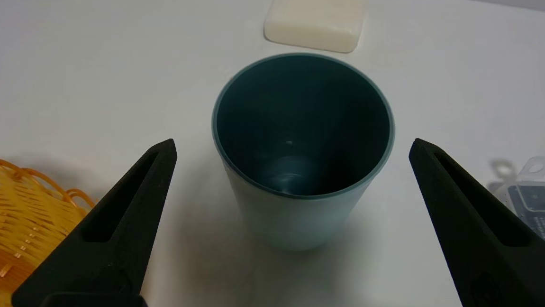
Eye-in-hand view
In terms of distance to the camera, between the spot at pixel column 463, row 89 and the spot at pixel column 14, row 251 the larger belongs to the spot at pixel column 463, row 89.
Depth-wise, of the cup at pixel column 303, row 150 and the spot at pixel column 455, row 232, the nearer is the spot at pixel column 455, row 232.
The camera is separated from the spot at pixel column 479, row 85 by 27.5 cm.
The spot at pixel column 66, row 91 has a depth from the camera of 28.5 cm.
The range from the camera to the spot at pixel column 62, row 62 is 30.3 cm.
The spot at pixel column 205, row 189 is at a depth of 23.1 cm.
